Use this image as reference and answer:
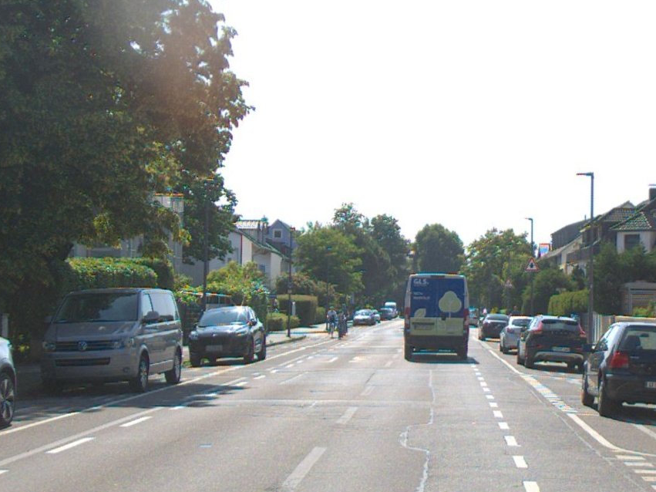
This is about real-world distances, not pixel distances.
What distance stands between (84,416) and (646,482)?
362 inches

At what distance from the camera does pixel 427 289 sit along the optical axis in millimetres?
38239

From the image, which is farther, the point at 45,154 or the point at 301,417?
the point at 45,154

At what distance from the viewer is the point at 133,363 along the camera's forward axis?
23.4 meters

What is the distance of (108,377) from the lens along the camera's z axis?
76.2 ft

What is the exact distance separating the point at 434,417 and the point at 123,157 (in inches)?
457

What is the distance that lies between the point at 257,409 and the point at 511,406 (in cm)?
422

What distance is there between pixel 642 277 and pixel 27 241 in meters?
36.1

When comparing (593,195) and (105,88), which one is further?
(593,195)

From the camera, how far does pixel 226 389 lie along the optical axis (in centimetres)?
2378

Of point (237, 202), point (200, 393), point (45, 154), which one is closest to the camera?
point (200, 393)

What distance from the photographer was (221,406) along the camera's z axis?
64.7 ft

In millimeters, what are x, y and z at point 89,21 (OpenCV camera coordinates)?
(-5143, -4619, 27643)

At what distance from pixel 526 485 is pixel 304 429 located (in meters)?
5.07

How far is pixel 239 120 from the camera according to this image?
3110 centimetres

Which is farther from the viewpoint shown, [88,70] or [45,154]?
[88,70]

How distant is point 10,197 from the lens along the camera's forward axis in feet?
87.5

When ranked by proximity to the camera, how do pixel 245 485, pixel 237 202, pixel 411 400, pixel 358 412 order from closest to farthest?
pixel 245 485, pixel 358 412, pixel 411 400, pixel 237 202

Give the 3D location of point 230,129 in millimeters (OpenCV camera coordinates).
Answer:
(-2414, -2758, 31308)

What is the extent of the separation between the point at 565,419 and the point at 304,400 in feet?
15.0

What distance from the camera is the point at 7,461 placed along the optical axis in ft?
41.1

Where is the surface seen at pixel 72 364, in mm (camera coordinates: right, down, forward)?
(-4669, 2073, 23115)

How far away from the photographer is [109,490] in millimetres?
10472
